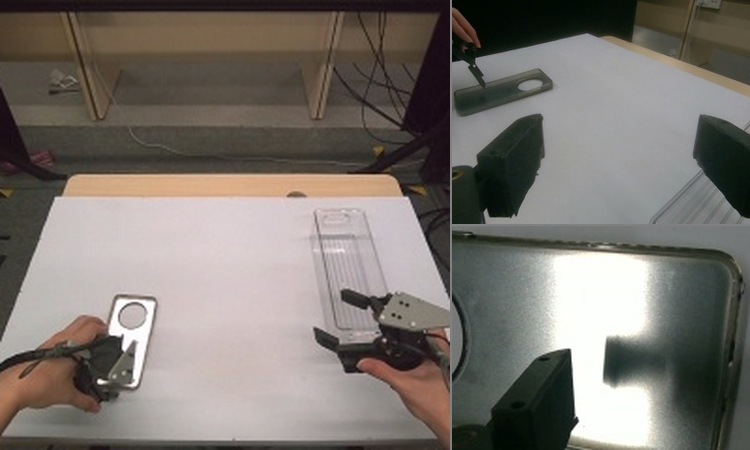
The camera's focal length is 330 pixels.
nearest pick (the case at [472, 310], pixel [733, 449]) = Pixel [733, 449]
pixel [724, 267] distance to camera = 10.7 cm
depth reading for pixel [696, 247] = 11.0 cm
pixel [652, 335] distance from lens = 12.0 cm
